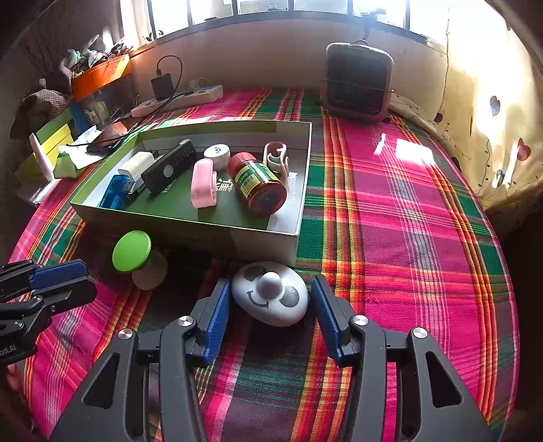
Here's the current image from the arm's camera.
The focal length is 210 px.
Question: The white egg-shaped panda-face toy seen at [268, 289] stays put; to reach it, must the power strip seen at [210, 94] move farther from the camera or closer to it?
Answer: closer

Question: does moving the plaid cloth seen at [396, 231] to the power strip seen at [210, 94] mean bringing it closer to the camera or farther from the camera?
Answer: farther

Question: In image coordinates, is the box seen at [225, 229] located right or left of the plaid cloth seen at [396, 231]?
Answer: left

Question: The power strip seen at [210, 94] stays put; if you carried the plaid cloth seen at [396, 231] there, would you move it right or left across the image?
Answer: left

